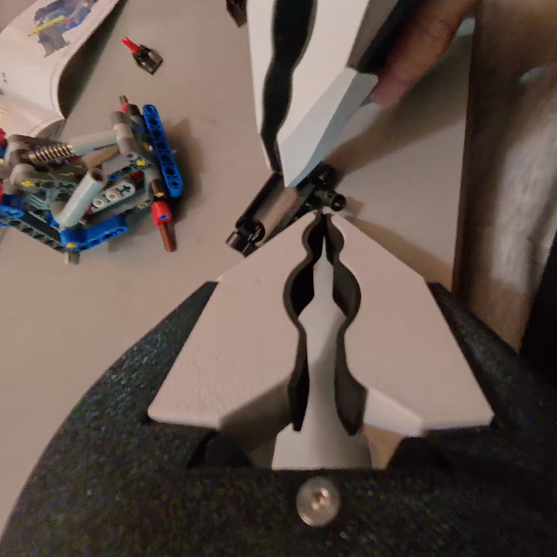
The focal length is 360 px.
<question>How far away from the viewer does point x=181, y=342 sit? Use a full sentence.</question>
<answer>Along the camera's viewing axis, point x=181, y=342 is 0.084 m out.</answer>
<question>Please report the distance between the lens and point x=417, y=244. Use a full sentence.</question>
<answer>The depth at point x=417, y=244 is 0.135 m.</answer>
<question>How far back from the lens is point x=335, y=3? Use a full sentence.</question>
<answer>Looking through the camera, point x=335, y=3 is about 0.099 m away.</answer>
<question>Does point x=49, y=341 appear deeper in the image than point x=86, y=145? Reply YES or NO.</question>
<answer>YES</answer>
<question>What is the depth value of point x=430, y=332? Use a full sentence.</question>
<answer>Point x=430, y=332 lies at roughly 0.079 m from the camera.</answer>
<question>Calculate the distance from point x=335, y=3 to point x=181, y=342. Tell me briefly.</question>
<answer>Straight-line distance, point x=335, y=3 to point x=181, y=342: 0.103 m.</answer>
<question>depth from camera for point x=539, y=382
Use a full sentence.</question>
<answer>In this image, the depth of point x=539, y=382 is roughly 0.067 m.</answer>
